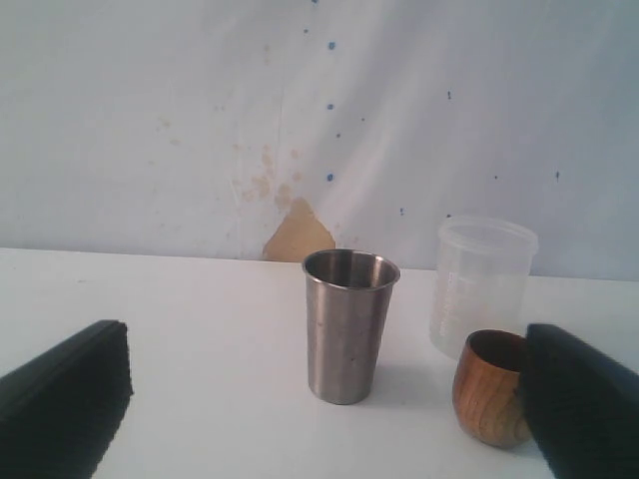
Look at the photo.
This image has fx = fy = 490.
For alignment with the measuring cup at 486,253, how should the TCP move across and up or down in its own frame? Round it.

Move the gripper 17 cm to the right and 13 cm down.

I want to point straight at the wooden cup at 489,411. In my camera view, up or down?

I'd say down.

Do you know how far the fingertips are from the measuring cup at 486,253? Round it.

About 40 cm.

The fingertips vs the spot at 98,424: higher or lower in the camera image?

The fingertips are higher in the camera image.

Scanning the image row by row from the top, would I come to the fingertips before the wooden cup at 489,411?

Yes.

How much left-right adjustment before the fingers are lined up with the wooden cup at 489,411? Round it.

Looks like 13 cm to the right.

